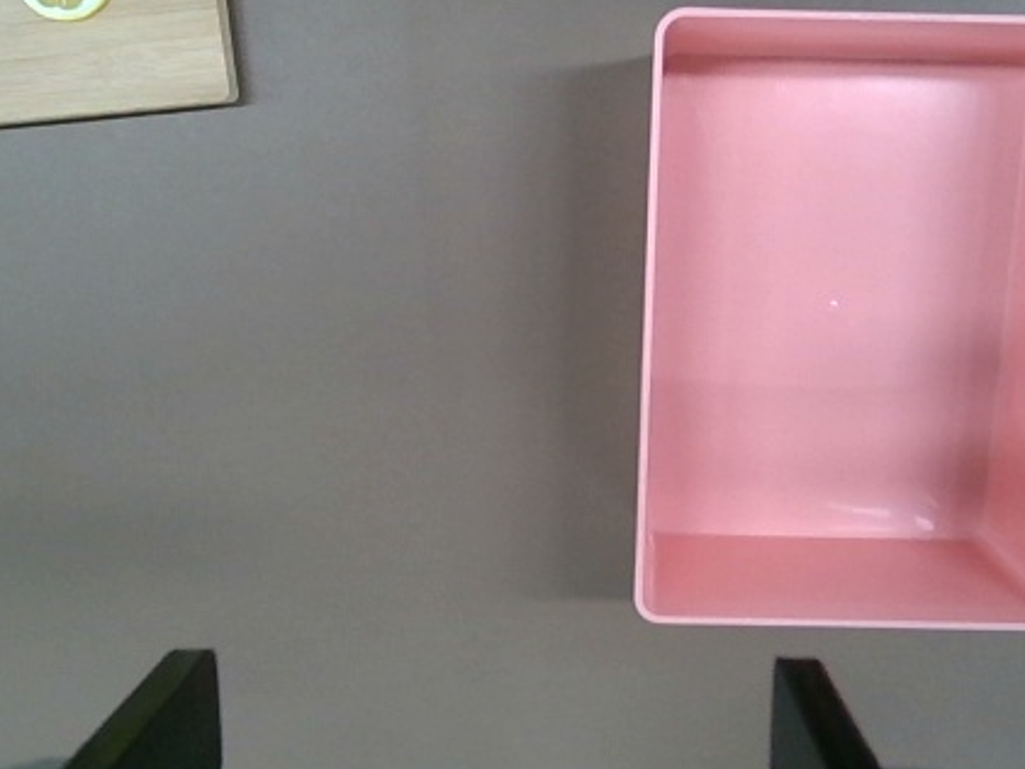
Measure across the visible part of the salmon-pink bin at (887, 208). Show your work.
Physical size ≈ 32.0 cm
Opposite edges: (880, 624), (902, 16)
Size in the image = √((902 − 880)² + (624 − 16)²) = 608 px
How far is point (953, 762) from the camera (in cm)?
63.0
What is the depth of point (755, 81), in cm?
55.2
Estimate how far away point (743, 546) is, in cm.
59.2
